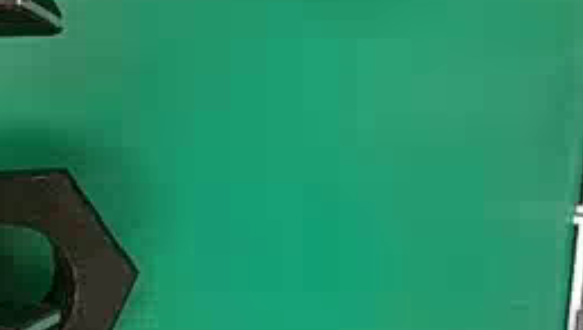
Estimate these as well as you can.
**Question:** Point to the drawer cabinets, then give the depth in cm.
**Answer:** I can't find the drawer cabinets in this picture.

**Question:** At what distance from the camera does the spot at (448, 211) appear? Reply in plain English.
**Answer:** Judging by eye, the spot at (448, 211) is 36.3cm from the camera.

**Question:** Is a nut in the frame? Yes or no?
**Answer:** Yes.

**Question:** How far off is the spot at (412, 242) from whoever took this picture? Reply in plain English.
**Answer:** The estimated depth of the spot at (412, 242) from the camera is 34.1cm.

